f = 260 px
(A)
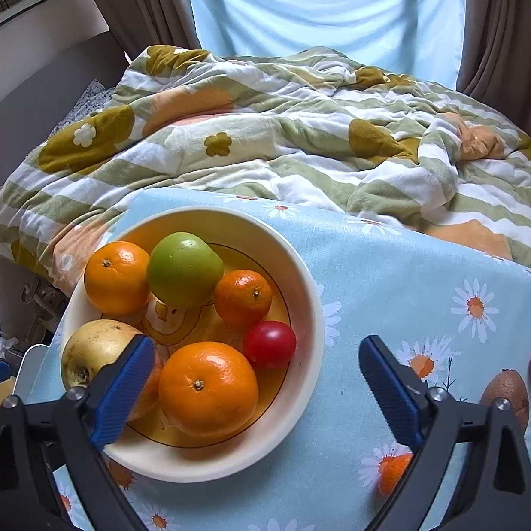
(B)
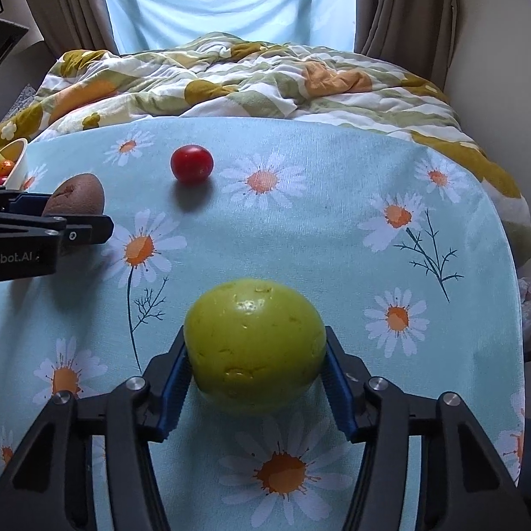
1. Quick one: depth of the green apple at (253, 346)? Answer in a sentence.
The distance between the lens and the green apple at (253, 346) is 8.0 cm.
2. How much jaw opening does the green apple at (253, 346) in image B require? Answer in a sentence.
The estimated width of the green apple at (253, 346) in image B is 5.1 cm.
